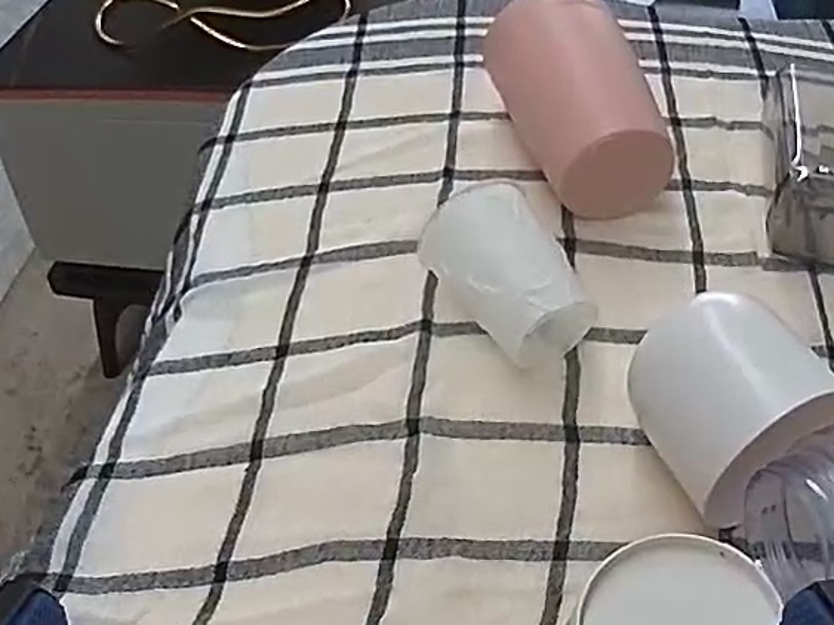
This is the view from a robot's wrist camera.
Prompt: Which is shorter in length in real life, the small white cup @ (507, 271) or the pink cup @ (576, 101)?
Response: The small white cup

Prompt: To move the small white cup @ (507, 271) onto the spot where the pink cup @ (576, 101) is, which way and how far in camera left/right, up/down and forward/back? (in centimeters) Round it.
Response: Right 4cm, up 8cm, forward 5cm

